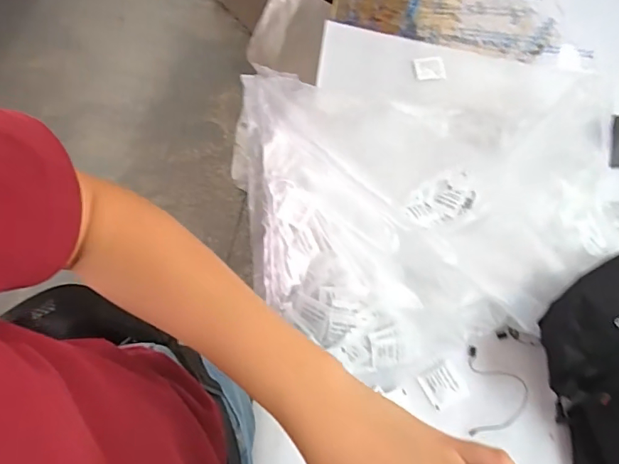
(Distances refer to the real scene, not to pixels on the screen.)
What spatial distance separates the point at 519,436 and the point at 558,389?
79mm

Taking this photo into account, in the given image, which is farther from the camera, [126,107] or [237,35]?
[237,35]

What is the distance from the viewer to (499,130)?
607 mm

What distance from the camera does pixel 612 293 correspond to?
47.9 cm

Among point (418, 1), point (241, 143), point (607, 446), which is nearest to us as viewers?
point (607, 446)

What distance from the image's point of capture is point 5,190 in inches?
8.27

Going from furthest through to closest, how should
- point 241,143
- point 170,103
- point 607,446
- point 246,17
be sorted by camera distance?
point 246,17 > point 170,103 > point 241,143 > point 607,446

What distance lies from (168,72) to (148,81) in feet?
0.285

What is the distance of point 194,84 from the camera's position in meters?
1.656

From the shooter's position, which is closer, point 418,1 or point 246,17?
point 418,1

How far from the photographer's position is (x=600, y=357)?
1.571 ft

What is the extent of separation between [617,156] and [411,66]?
0.303m

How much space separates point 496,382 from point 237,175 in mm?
1016

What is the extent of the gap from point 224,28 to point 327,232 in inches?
62.99

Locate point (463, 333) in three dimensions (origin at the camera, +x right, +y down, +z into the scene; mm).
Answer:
(162, 107, 503)

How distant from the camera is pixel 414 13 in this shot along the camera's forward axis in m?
0.738

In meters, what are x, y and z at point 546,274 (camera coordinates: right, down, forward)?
(0.244, 0.044, 0.489)

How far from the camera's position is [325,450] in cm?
25.7

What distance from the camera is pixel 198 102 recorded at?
159.9 cm

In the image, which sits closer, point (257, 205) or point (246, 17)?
point (257, 205)

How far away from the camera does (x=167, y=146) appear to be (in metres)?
1.476

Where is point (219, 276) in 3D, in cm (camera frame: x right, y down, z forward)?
(-5.8, 2.9, 30.7)

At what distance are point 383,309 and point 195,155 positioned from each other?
1.130 metres
